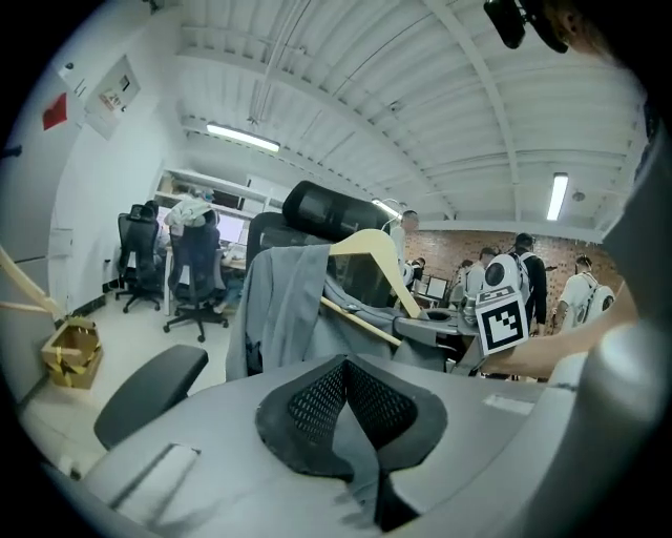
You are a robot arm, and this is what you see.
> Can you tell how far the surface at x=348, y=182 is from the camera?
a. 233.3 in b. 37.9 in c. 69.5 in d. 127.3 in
d.
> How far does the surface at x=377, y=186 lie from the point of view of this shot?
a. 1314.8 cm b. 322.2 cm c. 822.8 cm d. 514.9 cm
b.
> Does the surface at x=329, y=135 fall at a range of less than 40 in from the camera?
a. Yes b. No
b.
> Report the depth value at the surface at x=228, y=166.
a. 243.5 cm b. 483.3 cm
a.
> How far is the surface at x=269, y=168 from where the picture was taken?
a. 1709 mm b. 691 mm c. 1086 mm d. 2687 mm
d.
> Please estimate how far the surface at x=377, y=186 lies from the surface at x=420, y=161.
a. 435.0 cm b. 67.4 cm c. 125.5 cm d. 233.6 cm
c.
